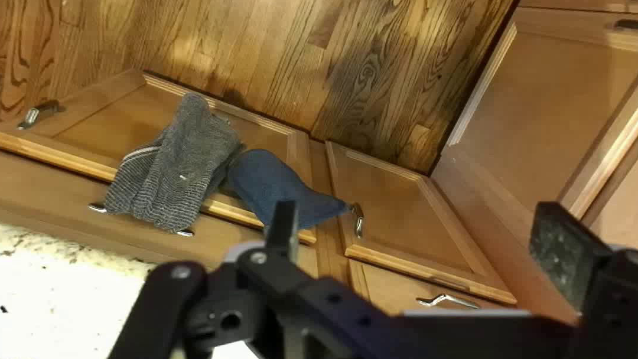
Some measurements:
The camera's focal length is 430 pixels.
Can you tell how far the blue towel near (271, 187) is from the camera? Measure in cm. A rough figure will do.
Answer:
68 centimeters
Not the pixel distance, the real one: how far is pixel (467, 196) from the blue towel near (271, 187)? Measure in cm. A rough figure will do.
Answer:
55 centimeters
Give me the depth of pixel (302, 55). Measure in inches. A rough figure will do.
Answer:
49 inches
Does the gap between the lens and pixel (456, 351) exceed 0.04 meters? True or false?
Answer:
true
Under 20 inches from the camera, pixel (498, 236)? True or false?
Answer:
false
